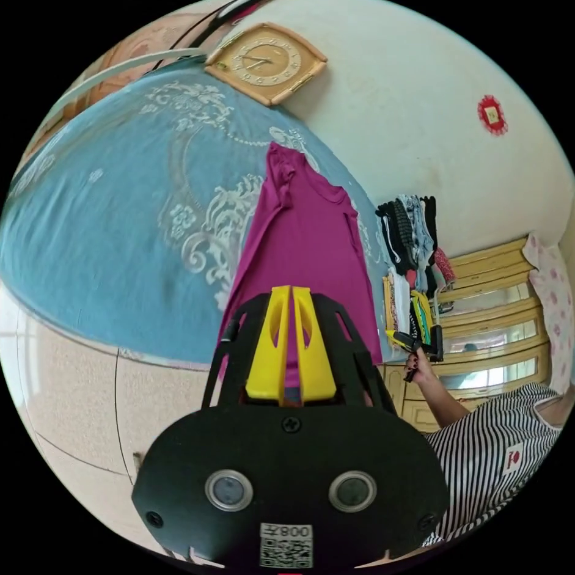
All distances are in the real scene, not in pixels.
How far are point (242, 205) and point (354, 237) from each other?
66.0 cm

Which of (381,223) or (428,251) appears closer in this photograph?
(428,251)

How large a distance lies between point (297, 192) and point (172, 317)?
60.7 centimetres

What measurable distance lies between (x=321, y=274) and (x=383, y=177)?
4.456ft

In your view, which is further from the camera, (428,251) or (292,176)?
(428,251)

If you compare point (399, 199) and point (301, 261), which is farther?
point (399, 199)

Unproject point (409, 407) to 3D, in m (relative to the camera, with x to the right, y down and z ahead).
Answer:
(1.809, 1.754, 1.738)

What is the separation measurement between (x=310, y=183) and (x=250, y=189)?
0.374 metres

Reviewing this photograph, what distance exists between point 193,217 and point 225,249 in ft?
0.353

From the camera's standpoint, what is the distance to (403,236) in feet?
3.975

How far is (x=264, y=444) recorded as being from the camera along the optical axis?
4.0cm

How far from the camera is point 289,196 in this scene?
56.7 cm

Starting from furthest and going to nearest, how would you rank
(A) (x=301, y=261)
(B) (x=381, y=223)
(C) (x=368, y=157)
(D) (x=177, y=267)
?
1. (B) (x=381, y=223)
2. (C) (x=368, y=157)
3. (A) (x=301, y=261)
4. (D) (x=177, y=267)

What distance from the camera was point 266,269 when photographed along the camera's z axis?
44.4cm

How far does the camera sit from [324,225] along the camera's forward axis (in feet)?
2.311

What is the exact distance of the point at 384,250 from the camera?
1.333 metres

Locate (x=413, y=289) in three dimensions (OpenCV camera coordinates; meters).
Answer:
(1.492, 0.008, 1.693)

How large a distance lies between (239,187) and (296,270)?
307 millimetres

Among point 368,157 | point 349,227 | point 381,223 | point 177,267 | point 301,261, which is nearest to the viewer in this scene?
point 177,267

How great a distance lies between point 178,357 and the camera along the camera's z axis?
0.949ft

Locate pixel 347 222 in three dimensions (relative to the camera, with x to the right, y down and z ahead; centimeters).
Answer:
(33.7, -36.5, 88.8)

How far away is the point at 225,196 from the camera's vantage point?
16.31 inches

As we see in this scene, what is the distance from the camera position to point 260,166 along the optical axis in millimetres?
536
